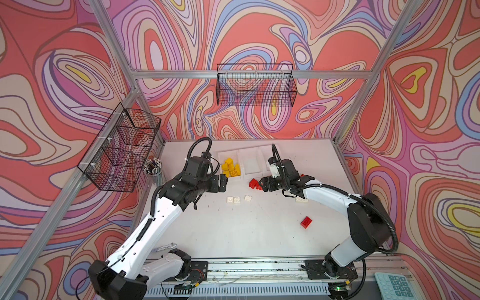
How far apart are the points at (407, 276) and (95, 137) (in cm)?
133.1
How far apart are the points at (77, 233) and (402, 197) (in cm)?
124.2
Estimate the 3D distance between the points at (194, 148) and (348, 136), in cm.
103.8
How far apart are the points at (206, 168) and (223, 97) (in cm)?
63.3
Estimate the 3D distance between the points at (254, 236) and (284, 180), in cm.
33.2
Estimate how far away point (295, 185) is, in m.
0.664
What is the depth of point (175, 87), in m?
1.003
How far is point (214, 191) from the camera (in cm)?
66.3
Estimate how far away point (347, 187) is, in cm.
102.5
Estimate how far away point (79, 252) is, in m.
0.625
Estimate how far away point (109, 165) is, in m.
0.735
